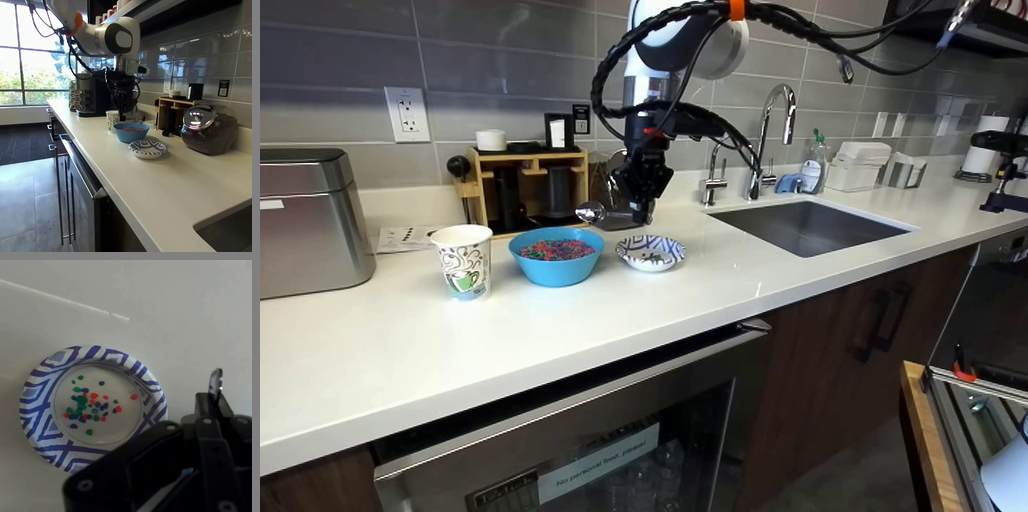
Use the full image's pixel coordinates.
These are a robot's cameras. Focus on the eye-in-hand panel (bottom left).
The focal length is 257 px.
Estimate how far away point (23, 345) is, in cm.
27.2
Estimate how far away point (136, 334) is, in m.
0.28
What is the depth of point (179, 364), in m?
0.29
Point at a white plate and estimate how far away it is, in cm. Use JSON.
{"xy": [32, 408], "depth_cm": 26.0}
